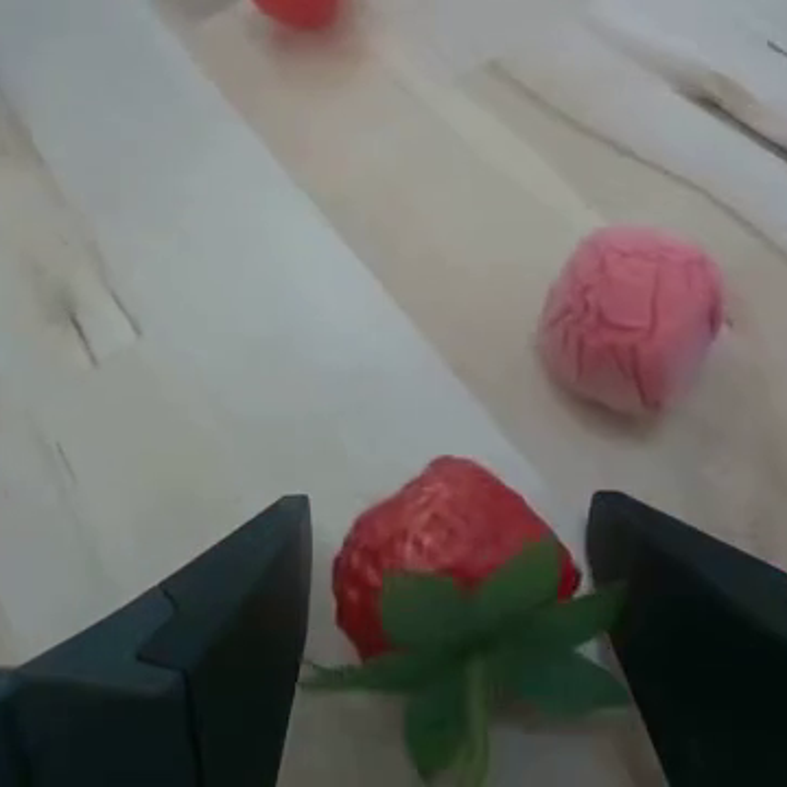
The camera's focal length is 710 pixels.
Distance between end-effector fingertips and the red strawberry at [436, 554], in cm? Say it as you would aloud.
Two centimetres.
